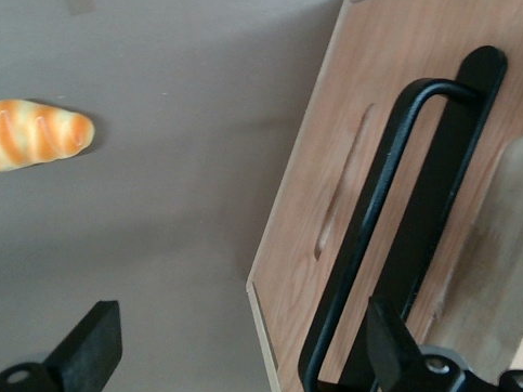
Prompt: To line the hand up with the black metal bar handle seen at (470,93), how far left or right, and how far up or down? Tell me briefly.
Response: I'd say 10.0 centimeters right and 7.3 centimeters up.

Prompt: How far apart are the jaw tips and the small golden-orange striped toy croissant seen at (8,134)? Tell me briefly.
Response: My estimate: 30.0 centimeters.

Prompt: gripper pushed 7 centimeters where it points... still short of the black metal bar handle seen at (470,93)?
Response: No.

